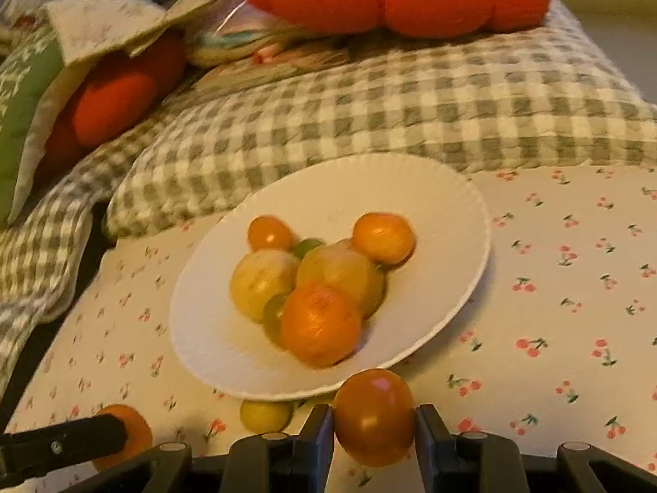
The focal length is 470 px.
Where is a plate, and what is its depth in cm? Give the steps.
Location: (228, 351)
Edges: (171, 340), (486, 209)
Apparent span = √((486 - 171)² + (340 - 209)²) = 341 px
Real span ≈ 20.9 cm
Distance = focal length × real span / apparent span = 470 × 20.9 / 341 = 28.8 cm
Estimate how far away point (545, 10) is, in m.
0.418
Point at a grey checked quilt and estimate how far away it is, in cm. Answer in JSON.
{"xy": [538, 96], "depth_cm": 33.7}
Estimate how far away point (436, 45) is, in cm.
42.4
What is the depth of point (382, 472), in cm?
22.4
